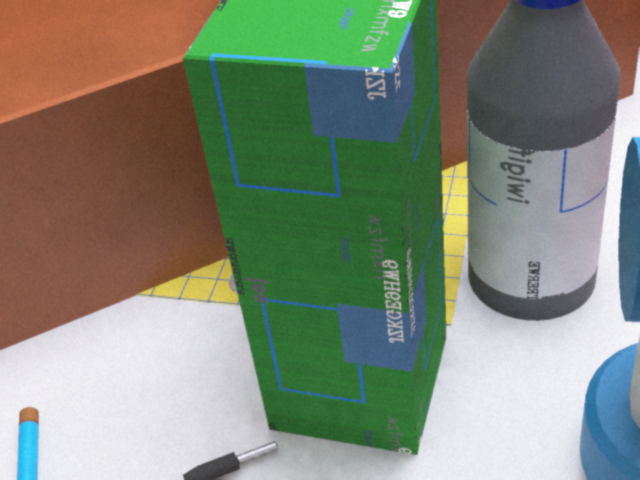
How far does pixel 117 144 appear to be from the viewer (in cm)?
44.2

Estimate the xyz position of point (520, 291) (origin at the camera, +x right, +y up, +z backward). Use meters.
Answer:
(0.091, -0.023, -0.449)

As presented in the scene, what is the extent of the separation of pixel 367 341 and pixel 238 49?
126mm

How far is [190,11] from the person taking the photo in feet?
2.292

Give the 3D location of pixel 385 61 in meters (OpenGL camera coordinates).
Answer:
(0.019, 0.052, -0.288)

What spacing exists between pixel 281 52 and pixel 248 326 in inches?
4.96

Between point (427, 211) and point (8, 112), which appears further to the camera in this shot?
point (8, 112)

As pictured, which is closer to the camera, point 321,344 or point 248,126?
point 248,126

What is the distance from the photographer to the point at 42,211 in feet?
1.462

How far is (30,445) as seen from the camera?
0.428m

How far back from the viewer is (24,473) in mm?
417

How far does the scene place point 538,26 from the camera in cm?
37.3

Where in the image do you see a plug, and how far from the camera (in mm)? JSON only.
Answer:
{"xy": [227, 463], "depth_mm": 412}

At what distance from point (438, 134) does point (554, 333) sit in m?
0.131

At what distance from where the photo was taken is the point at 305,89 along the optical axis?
29.7 centimetres

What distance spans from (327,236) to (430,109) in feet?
0.194

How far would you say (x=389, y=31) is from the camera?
0.299m

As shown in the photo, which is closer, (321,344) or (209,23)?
(209,23)
